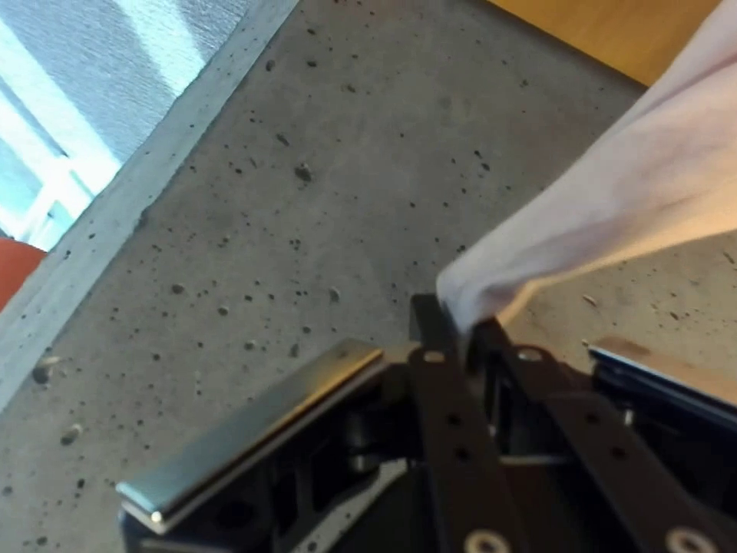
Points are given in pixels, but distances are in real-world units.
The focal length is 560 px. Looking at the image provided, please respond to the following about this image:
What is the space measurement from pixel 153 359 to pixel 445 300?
8.7 centimetres

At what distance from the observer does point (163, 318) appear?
169mm

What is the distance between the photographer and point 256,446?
0.096m

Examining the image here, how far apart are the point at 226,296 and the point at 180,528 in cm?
10.2

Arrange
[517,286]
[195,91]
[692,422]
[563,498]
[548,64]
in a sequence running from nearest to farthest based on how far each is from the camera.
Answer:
[563,498] → [692,422] → [517,286] → [195,91] → [548,64]

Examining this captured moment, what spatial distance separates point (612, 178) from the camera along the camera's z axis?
0.149 m

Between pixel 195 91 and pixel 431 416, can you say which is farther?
pixel 195 91

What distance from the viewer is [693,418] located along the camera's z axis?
0.113m

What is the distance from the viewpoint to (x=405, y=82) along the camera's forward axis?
0.250 m

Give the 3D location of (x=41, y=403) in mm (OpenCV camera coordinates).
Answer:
(-87, 34, 148)

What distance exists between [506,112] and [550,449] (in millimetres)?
195

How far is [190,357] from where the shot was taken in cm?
16.6

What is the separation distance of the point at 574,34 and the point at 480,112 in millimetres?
77

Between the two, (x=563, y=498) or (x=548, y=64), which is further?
(x=548, y=64)

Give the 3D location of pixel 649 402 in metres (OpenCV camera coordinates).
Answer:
(0.059, 0.027, 0.120)

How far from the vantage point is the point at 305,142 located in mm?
217

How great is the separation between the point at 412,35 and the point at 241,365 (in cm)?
18.0

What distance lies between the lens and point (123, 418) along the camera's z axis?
0.152m

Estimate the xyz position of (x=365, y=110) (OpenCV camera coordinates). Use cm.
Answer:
(-0.1, -6.9, 23.5)

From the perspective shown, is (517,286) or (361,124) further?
(361,124)

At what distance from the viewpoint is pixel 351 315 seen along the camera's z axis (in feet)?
0.624

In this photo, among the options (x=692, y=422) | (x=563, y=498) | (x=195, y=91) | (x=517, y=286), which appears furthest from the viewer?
(x=195, y=91)

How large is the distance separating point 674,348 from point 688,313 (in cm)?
2.2
